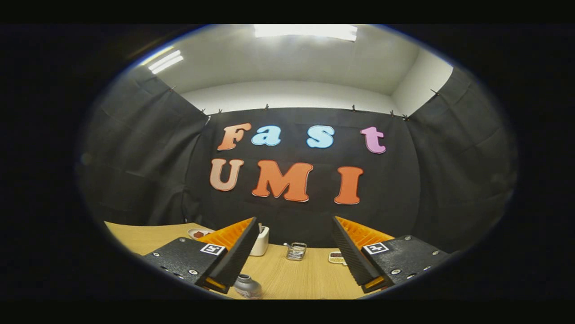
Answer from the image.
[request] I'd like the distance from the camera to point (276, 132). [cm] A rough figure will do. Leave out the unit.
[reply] 103
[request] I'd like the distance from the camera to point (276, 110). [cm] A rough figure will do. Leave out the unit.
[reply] 109
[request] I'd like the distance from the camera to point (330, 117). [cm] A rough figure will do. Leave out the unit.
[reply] 101
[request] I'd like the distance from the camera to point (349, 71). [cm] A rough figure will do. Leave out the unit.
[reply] 149
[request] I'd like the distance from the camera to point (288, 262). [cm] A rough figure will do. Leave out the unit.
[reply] 56
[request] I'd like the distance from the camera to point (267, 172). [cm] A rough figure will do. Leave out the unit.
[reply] 96
